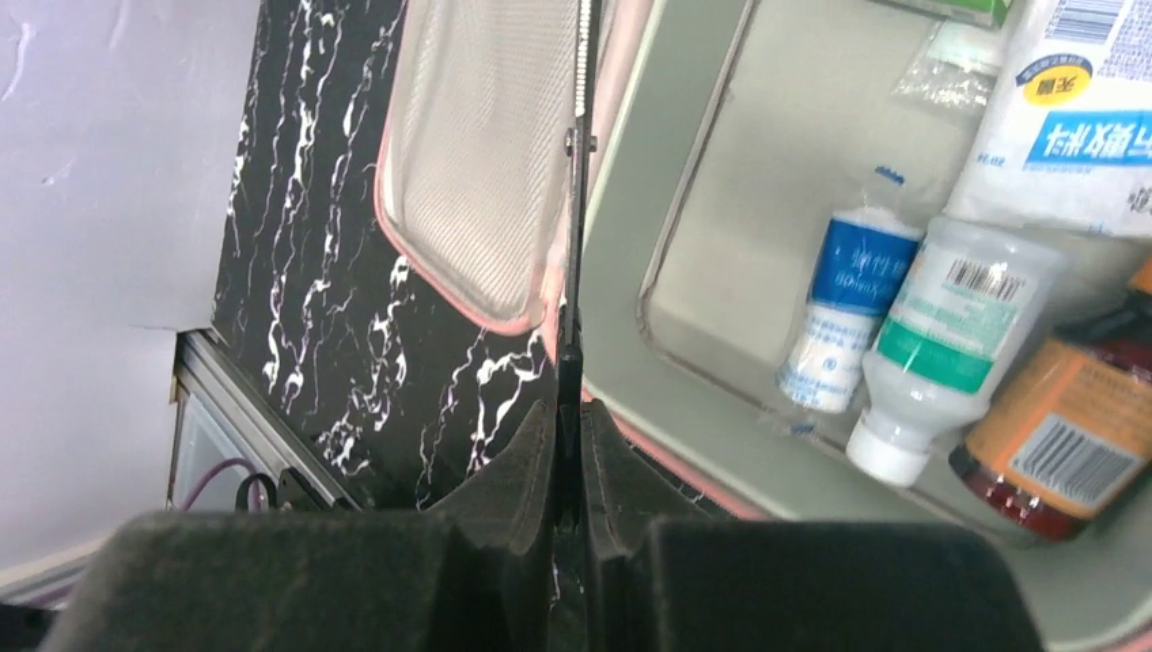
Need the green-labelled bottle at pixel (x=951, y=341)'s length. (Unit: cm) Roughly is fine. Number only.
10
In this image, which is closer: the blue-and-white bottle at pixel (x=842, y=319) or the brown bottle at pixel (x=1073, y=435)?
brown bottle
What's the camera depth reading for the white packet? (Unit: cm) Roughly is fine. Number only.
19
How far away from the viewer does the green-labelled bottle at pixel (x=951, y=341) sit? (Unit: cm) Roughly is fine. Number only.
20
